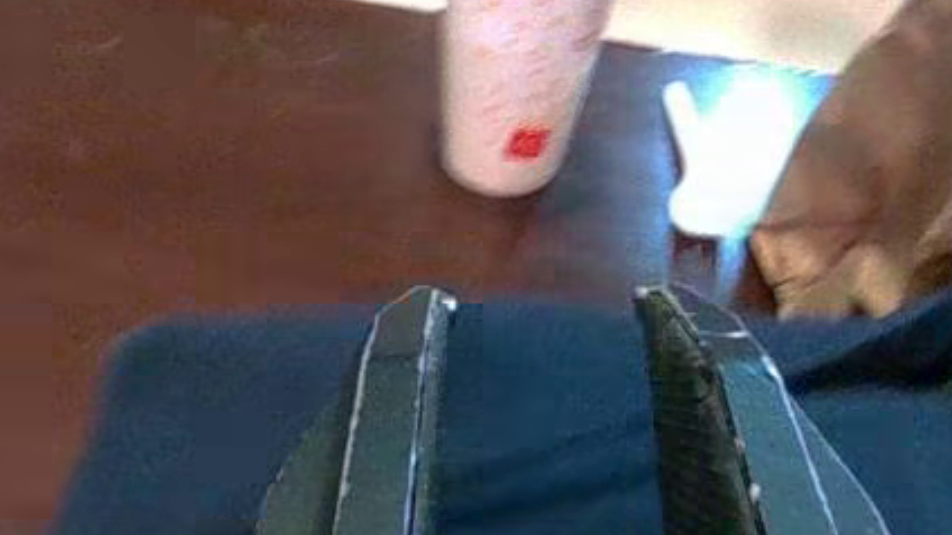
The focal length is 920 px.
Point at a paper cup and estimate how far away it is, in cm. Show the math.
Position in the image: (510, 138)
Opposite edges: (447, 11), (592, 66)
Size in pixels = sqrt((592 - 447)^2 + (66 - 11)^2) = 155 px
True size ≈ 6.2 cm
Depth = focal length * true size / size in pixels = 920 * 6.2 / 155 = 36.8 cm
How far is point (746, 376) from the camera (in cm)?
8.4
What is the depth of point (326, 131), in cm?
43.5
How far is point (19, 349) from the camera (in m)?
0.334
